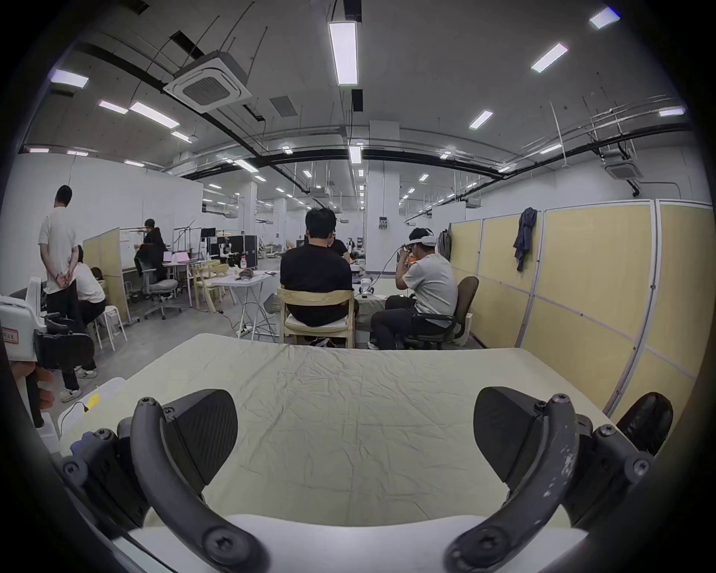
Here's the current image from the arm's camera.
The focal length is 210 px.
the point at (435, 158) range from camera: 5.34 meters
distance from camera to the point at (365, 141): 5.66 meters
the point at (334, 329) distance from lens: 1.46 meters
straight-line distance the point at (471, 335) to the point at (297, 152): 6.41 meters
camera-to-point at (502, 191) distance: 6.38 meters
nearest pick (the point at (471, 335), the point at (297, 152)): the point at (471, 335)
